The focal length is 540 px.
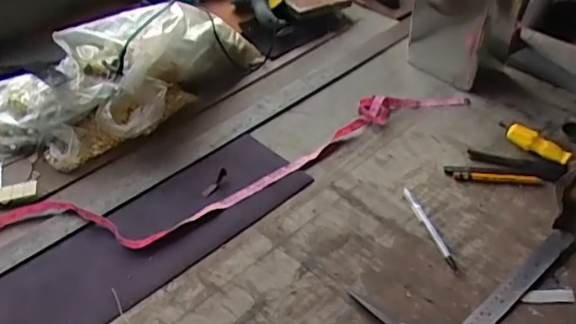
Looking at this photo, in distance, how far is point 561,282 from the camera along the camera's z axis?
0.70 m

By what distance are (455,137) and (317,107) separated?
0.24 meters

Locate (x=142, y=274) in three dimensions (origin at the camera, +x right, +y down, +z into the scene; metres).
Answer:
(-0.195, 0.151, 0.721)

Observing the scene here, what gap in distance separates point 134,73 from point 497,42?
692 millimetres

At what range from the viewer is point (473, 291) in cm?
68.8

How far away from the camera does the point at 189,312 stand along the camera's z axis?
2.222 feet

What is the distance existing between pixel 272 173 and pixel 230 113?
19.9 centimetres

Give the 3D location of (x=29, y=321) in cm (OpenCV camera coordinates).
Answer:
(-32.7, 20.2, 67.5)

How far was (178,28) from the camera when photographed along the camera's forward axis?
0.95 m

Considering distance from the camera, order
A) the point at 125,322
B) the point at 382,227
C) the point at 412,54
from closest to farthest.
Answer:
1. the point at 125,322
2. the point at 382,227
3. the point at 412,54

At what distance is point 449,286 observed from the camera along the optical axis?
2.293 feet

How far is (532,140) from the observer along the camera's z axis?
873mm

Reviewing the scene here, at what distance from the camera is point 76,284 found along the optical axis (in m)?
0.71

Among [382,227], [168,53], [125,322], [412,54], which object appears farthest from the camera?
[412,54]

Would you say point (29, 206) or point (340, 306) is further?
point (29, 206)

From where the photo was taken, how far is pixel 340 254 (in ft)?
2.41

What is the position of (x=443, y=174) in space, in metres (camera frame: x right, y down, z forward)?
(0.241, 0.019, 0.850)

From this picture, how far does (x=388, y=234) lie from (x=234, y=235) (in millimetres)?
217

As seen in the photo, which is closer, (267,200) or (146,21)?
(267,200)

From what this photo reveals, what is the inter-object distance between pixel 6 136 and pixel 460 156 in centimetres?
77.2

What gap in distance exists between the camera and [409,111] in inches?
38.40

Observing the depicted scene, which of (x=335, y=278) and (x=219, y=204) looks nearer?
(x=335, y=278)

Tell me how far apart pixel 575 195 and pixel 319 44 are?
23.07 inches
